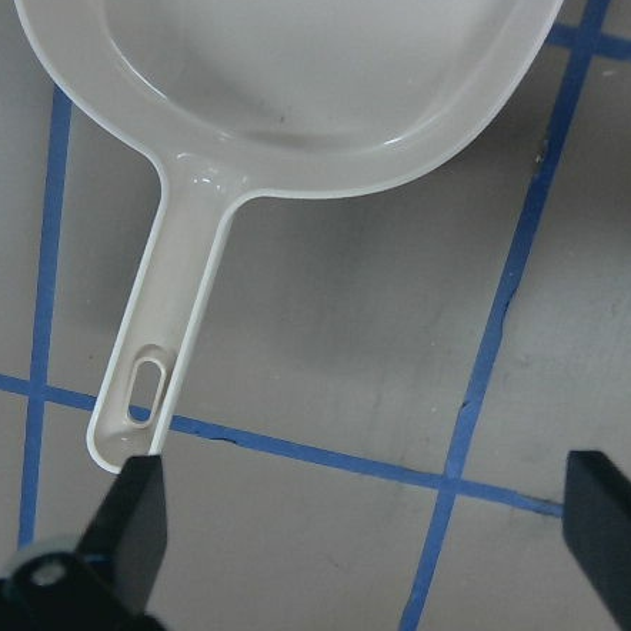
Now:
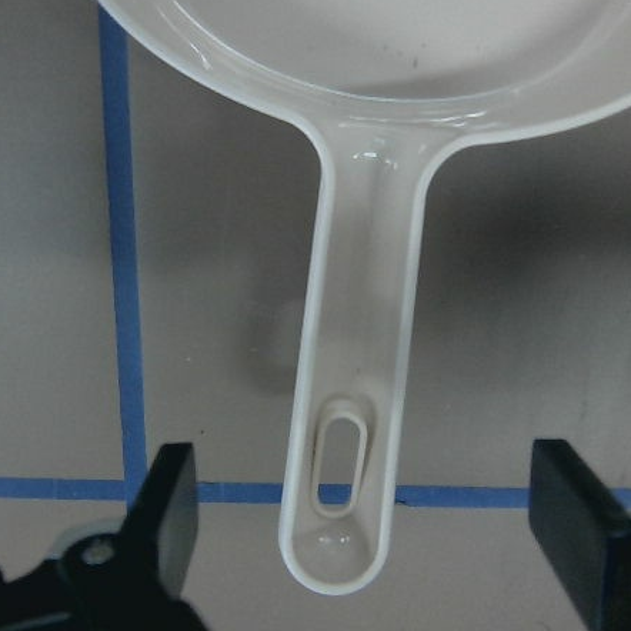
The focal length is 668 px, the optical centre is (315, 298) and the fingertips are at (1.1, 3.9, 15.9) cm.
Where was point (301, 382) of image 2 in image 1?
[122, 329]
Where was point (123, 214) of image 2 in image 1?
[55, 184]
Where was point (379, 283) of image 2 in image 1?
[187, 277]
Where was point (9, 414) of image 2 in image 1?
out of view
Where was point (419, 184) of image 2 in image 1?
[223, 215]
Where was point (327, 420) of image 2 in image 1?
[140, 361]
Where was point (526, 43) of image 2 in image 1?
[365, 121]
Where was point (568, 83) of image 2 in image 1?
[386, 158]
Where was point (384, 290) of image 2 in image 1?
[189, 282]
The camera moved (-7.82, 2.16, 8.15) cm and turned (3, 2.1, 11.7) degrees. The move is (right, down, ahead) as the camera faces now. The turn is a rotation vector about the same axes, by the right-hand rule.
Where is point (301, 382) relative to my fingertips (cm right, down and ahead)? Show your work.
In image 1: (122, 329)
Lens distortion: small
With the camera's turn undone = (122, 329) rotated by (-3, -2.1, -11.7) degrees = (108, 406)
Shift in x = 108 - 301 = -193 px
Pixels from centre = 108 - 315 = -207 px
Depth = (focal length * move right - pixels from centre * move ahead) / shift = (668 * (-7.82) - (-207) * 8.15) / (-193) = (-5223.76 - (-1687.05)) / (-193) = -3536.71 / (-193) = 18.3 cm
Right of the camera = (x - centre x) * depth / focal length = (301 - 315) * 18.3 / 668 = -0.4 cm
Down from the camera = (y - centre y) * depth / focal length = (382 - 298) * 18.3 / 668 = 2.3 cm
Offset = (right, down, depth) - fingertips = (-0.4, 2.3, 18.3) - (1.1, 3.9, 15.9) = (-1.5, -1.6, 2.4) cm
Would closing now pinch that exact spot? no
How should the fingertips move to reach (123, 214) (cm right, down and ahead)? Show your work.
In image 1: (55, 184)
Lens distortion: small
With the camera's turn undone = (55, 184) rotated by (-3, -2.1, -11.7) degrees = (14, 276)
Shift in x = 14 - 123 = -109 px
Pixels from centre = 14 - 315 = -301 px
Depth = (focal length * move right - pixels from centre * move ahead) / shift = (668 * (-7.82) - (-301) * 8.15) / (-109) = (-5223.76 - (-2453.15)) / (-109) = -2770.61 / (-109) = 25.4 cm
Right of the camera = (x - centre x) * depth / focal length = (123 - 315) * 25.4 / 668 = -7.3 cm
Down from the camera = (y - centre y) * depth / focal length = (214 - 298) * 25.4 / 668 = -3.2 cm
Offset = (right, down, depth) - fingertips = (-7.3, -3.2, 25.4) - (1.1, 3.9, 15.9) = (-8.4, -7.1, 9.5) cm
Would closing now pinch that exact spot? no
